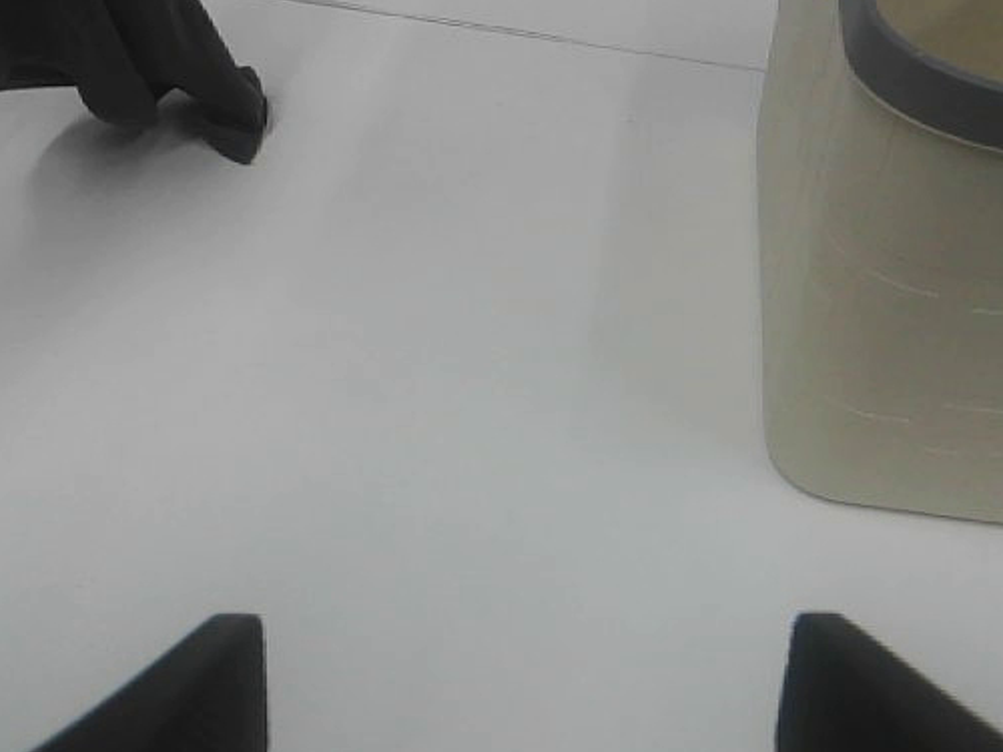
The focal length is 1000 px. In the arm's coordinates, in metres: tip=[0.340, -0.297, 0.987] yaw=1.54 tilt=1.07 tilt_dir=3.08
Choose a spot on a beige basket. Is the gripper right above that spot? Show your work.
Beige basket: pixel (965, 319)
Going straight down, the gripper lands: below the image
Error right in the image ≈ 0.161 m
Error up in the image ≈ 0.194 m
Image right, in the arm's axes = (cos(yaw), sin(yaw)) = (cos(1.54), sin(1.54)) = (0.031, 1.000)
Image up, in the arm's axes = (-sin(yaw), cos(yaw)) = (-1.000, 0.031)
Move = error right × image right + error up × image up = 0.161 × (0.031, 1.000) + 0.194 × (-1.000, 0.031) = (-0.189, 0.167) m
Target = tip + move = (0.340, -0.297) + (-0.189, 0.167) = (0.151, -0.130) m
Length of the move = √((-0.189)² + 0.167²) = 0.252 m
Lined up (within 0.02 m)? 0.252 ≥ 0.02, so no
